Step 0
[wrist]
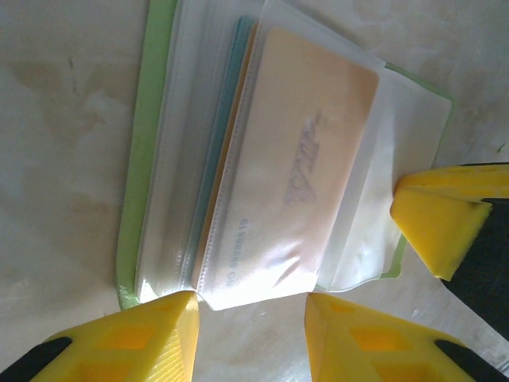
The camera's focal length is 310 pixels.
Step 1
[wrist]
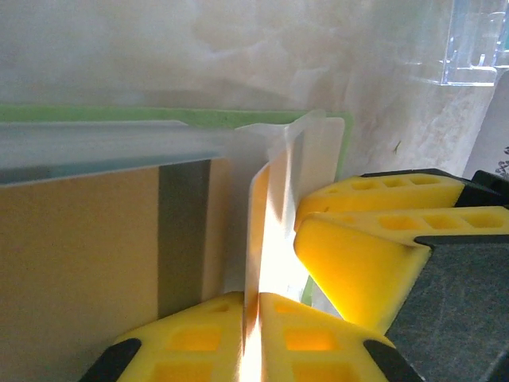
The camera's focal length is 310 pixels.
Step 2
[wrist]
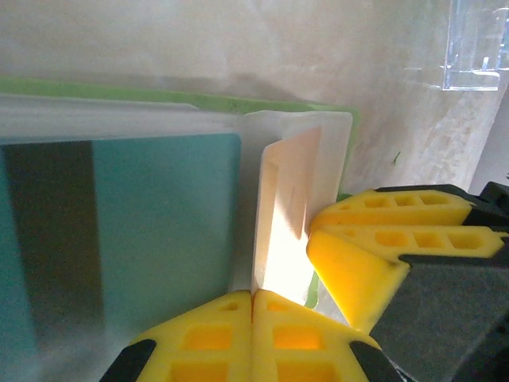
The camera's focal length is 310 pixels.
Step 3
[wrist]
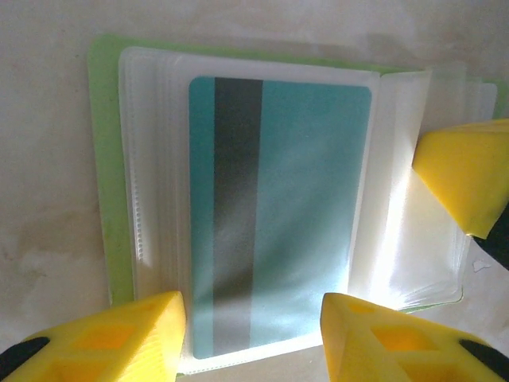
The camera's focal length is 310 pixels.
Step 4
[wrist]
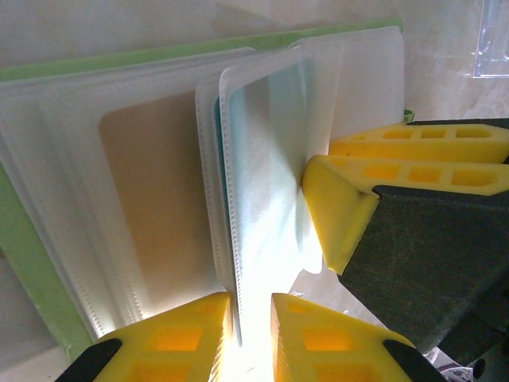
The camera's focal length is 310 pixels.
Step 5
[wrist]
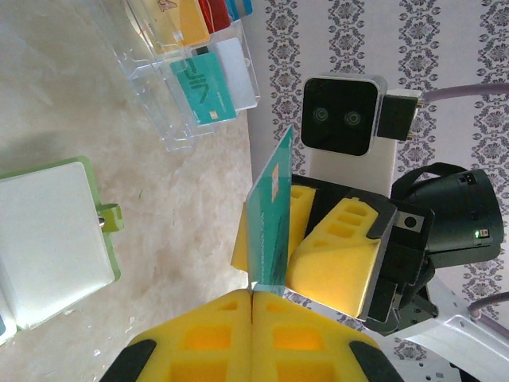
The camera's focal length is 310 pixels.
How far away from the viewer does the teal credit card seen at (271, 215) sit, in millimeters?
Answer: Its depth is about 106mm.
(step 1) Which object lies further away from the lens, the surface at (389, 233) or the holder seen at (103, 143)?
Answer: The surface at (389, 233), it's more distant.
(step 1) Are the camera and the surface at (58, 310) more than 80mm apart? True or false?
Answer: False
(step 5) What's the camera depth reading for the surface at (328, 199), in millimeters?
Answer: Depth: 183mm.
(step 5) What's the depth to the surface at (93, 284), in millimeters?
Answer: Close to 235mm.
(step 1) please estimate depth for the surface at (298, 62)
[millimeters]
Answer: It's roughly 98mm from the lens.
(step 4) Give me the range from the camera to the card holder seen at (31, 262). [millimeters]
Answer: 70mm.
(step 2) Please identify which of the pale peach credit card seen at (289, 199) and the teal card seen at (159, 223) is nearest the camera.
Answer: Going with the teal card.
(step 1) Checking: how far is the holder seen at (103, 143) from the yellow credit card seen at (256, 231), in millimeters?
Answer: Estimated: 44mm.
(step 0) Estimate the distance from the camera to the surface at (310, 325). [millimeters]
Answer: Roughly 88mm from the viewpoint.
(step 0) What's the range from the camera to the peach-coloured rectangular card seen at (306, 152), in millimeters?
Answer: It's roughly 107mm from the lens.
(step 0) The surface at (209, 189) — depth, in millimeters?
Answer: Its depth is about 106mm.
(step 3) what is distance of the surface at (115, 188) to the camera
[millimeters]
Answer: About 83mm.
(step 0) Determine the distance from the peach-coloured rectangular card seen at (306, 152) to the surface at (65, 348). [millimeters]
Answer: Around 85mm.
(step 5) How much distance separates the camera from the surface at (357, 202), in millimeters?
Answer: Estimated at 157mm.
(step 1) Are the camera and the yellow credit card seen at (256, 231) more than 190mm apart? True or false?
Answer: False
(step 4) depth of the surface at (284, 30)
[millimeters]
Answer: It's about 95mm away.
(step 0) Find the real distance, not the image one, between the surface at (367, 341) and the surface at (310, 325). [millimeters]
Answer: ~20mm
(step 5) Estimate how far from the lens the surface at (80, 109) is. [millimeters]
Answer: That's 258mm.
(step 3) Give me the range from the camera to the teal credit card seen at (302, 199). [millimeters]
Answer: 96mm, roughly.
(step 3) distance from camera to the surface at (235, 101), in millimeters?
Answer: Around 79mm.
